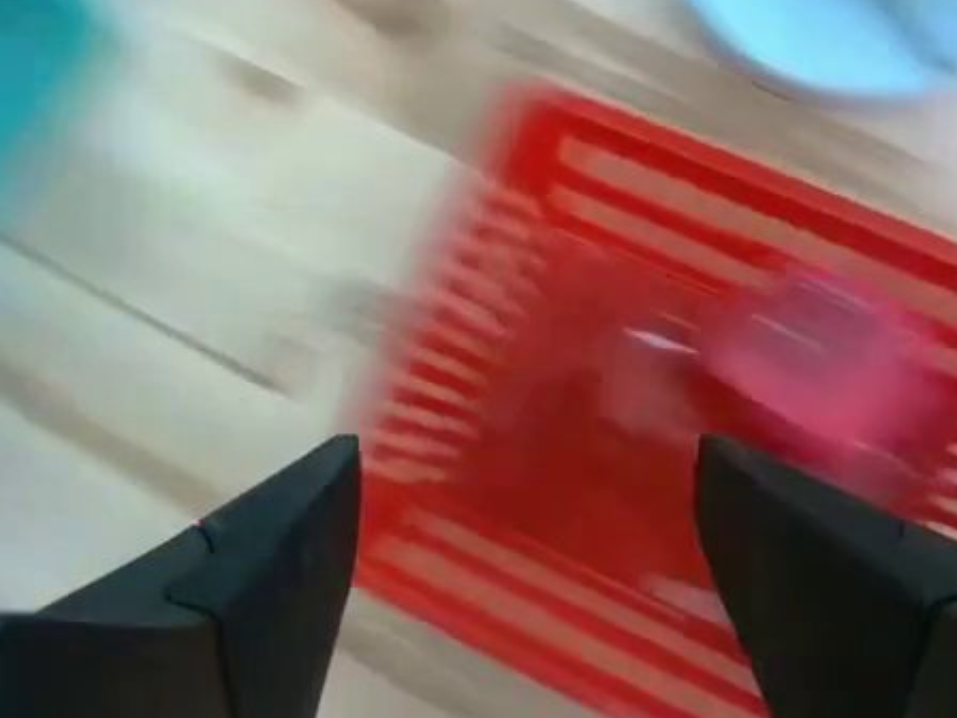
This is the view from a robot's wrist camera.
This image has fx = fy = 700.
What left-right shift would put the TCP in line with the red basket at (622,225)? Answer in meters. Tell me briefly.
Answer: Roughly 0.031 m right for the red basket.
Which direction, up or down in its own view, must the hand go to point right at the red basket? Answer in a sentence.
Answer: Move up in the image.
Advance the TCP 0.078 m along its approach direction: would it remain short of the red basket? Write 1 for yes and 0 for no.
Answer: 1
